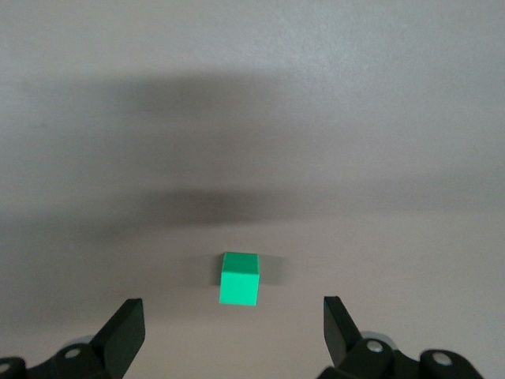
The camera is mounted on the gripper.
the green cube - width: 36 millimetres.
